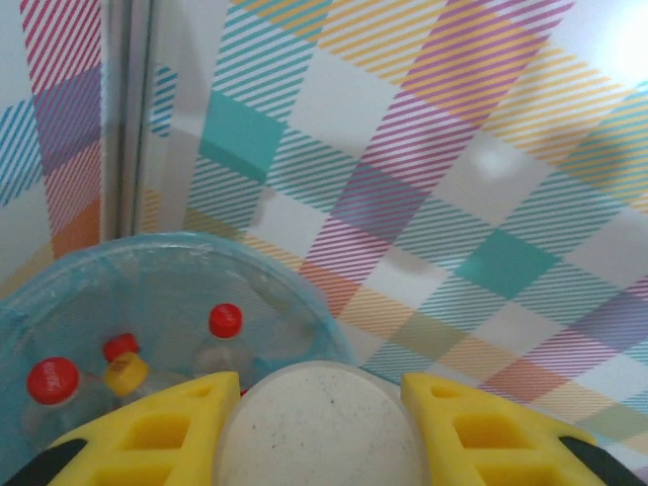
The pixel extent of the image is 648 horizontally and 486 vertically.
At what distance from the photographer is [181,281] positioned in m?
0.358

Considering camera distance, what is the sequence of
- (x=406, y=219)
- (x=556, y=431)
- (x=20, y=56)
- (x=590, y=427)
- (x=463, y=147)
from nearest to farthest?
1. (x=556, y=431)
2. (x=20, y=56)
3. (x=463, y=147)
4. (x=406, y=219)
5. (x=590, y=427)

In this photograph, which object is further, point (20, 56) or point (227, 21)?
point (227, 21)

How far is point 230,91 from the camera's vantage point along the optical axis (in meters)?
0.415

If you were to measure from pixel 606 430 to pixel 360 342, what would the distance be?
0.434m

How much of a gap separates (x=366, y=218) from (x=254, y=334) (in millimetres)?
192

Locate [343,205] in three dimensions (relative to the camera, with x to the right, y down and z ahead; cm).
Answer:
(3.1, -4.7, 47.8)

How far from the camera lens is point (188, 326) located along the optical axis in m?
0.402

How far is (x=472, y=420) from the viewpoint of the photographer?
2.66 inches

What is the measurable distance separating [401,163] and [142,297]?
0.947 ft

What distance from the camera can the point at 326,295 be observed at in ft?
1.926

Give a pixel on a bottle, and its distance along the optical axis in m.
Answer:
(320,433), 0.065 m

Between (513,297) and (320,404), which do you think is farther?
(513,297)

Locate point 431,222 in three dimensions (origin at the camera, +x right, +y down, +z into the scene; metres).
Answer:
(0.133, -0.026, 0.465)

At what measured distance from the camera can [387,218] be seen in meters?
0.476

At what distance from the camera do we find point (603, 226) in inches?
16.49

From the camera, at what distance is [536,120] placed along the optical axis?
36.7 cm

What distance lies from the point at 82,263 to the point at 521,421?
0.314m
